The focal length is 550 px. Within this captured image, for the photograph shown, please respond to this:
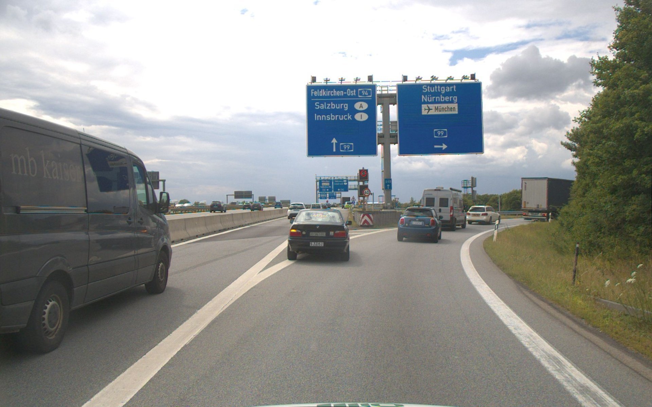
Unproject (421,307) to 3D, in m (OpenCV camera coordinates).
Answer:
(1.33, 1.52, 8.09)

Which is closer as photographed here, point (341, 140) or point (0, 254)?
point (0, 254)

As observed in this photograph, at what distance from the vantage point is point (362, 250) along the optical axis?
59.6ft

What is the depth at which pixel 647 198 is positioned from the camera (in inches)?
612

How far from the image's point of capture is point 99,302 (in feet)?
21.8

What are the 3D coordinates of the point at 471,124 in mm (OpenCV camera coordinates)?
(11443, -5856, 44817)

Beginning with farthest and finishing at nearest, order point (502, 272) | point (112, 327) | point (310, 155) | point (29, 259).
point (310, 155) → point (502, 272) → point (112, 327) → point (29, 259)

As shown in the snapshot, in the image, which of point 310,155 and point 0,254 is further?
point 310,155

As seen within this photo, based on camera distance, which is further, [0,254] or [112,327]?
[112,327]

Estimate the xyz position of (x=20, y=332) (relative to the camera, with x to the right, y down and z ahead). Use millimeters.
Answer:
(-2817, 1146, 4970)

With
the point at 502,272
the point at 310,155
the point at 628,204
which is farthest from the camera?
the point at 310,155

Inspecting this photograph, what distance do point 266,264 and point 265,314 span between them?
20.2 feet

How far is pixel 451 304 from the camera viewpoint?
8.48 metres

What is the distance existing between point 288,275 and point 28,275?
22.1 feet

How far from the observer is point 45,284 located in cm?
529

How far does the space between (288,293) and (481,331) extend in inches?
146

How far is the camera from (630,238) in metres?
17.1

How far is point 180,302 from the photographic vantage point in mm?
8414

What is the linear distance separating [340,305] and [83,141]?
4135 mm

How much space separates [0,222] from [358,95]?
41.3 metres

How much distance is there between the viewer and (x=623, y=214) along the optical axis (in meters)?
16.3

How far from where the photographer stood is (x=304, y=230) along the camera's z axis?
13859mm

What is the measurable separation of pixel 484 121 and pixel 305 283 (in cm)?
3746
